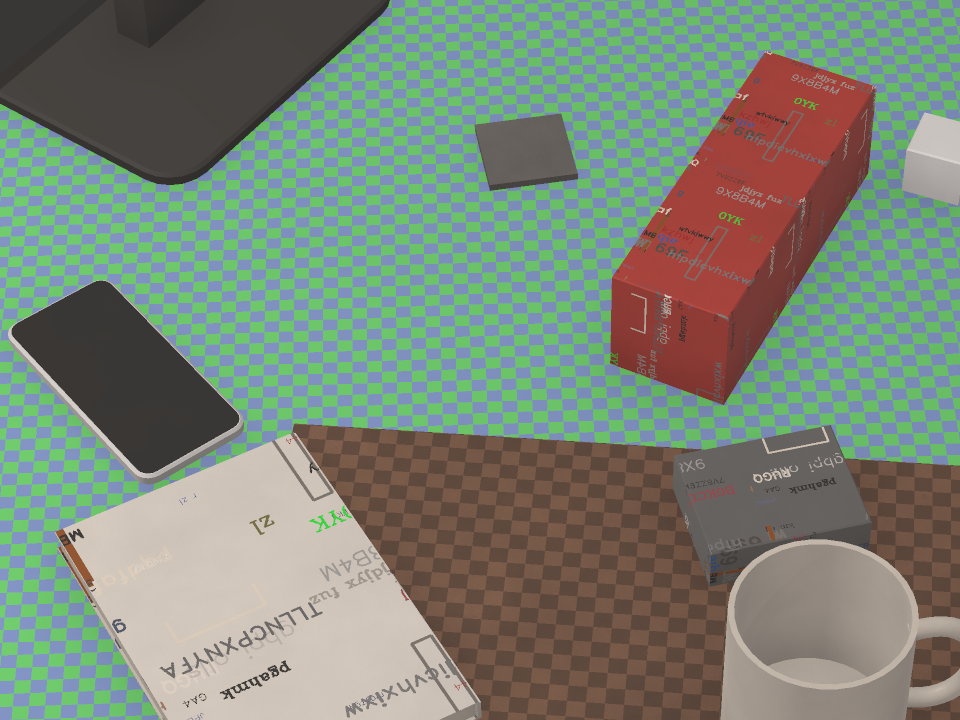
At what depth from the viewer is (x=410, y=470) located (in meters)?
1.728

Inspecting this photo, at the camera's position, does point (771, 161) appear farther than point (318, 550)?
Yes

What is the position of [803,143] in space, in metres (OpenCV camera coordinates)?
(0.179, -0.120, 1.795)

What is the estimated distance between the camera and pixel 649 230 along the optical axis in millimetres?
1751

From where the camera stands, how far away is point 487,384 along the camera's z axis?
1771 millimetres

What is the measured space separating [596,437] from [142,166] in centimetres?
33.0

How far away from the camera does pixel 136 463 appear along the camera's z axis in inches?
67.92

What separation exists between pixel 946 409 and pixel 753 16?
333 millimetres

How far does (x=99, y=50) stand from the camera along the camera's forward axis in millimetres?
1946

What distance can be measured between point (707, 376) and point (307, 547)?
241 millimetres

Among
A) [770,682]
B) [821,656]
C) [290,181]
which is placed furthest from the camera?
[290,181]

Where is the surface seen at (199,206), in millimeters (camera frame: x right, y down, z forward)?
(-162, -89, 1868)

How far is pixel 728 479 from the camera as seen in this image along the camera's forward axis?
5.523ft

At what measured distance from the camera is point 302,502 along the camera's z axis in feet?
5.563

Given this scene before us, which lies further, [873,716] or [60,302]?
[60,302]

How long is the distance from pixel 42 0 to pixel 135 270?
6.31 inches

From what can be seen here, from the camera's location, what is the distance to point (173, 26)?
1958 millimetres
